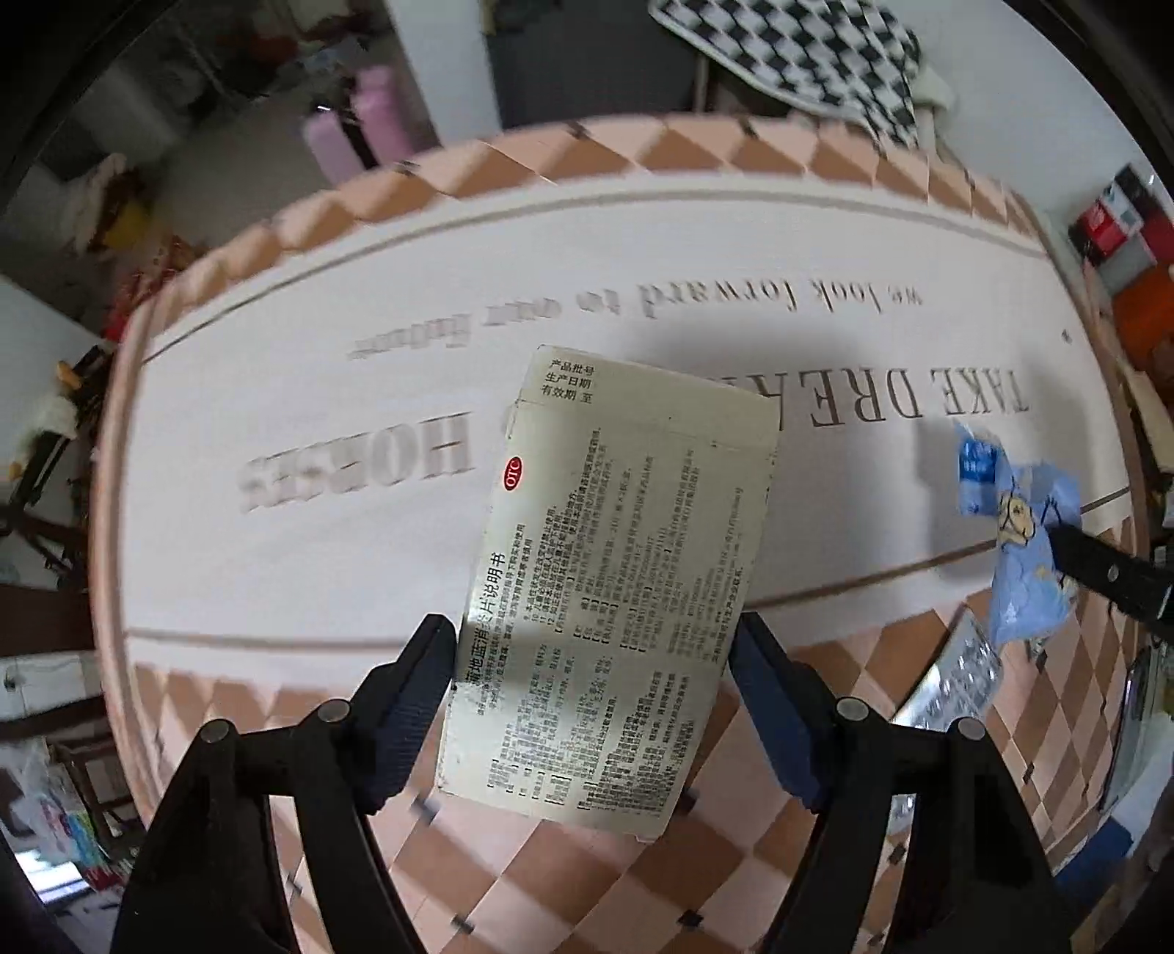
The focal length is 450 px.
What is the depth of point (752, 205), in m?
0.208
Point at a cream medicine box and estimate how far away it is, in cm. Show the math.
Location: (623, 585)
Endpoints: (476, 567), (736, 624)
Size in pixels = sqrt((736 - 476)**2 + (624 - 567)**2) = 266 px
True size ~ 7.2 cm
Depth = focal length * true size / size in pixels = 450 * 7.2 / 266 = 12.2 cm
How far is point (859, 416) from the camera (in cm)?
18.4
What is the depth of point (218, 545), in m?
0.192
